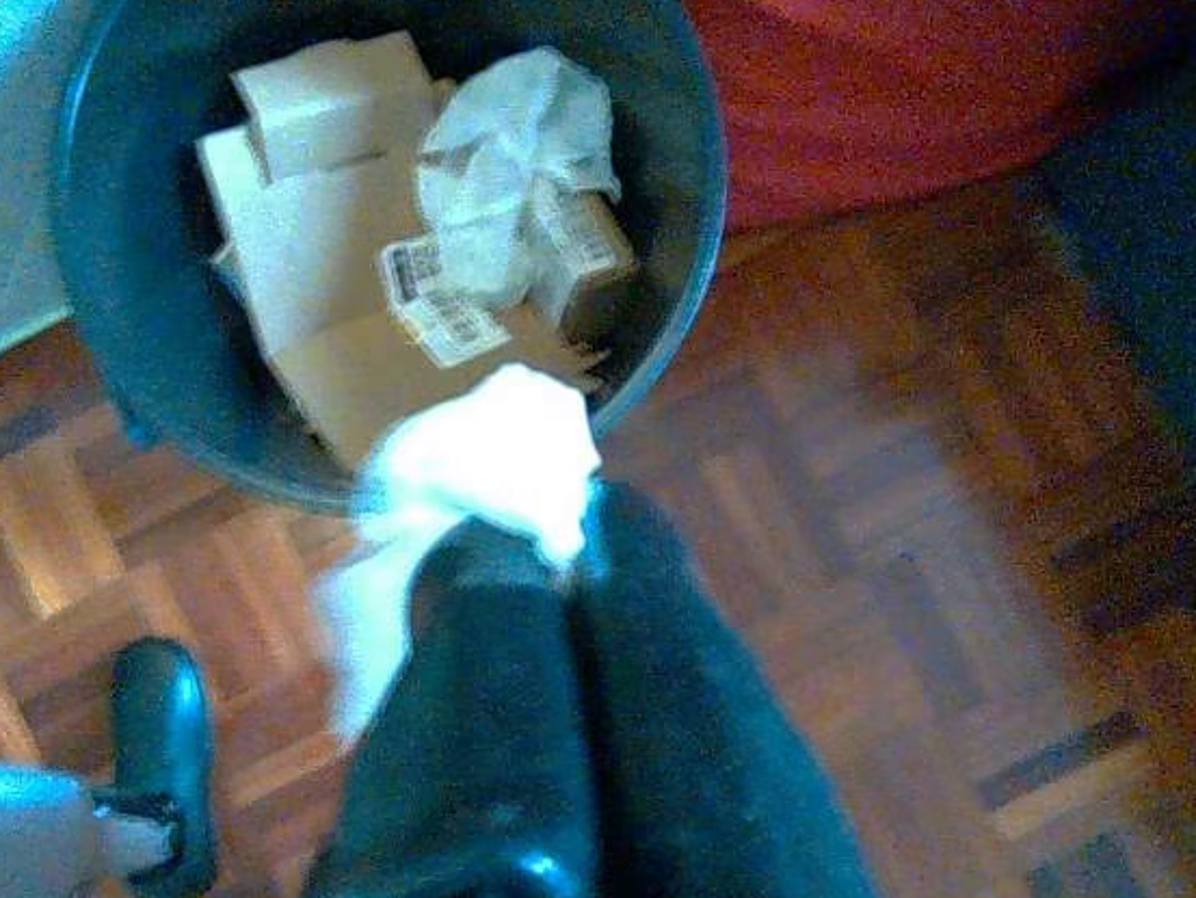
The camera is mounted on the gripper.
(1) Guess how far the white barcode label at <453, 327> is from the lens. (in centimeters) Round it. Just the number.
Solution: 50
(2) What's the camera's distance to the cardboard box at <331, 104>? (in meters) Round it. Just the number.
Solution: 0.46
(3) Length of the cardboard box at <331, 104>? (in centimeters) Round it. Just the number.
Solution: 10
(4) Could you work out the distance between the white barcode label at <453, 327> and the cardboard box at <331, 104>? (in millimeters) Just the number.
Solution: 133
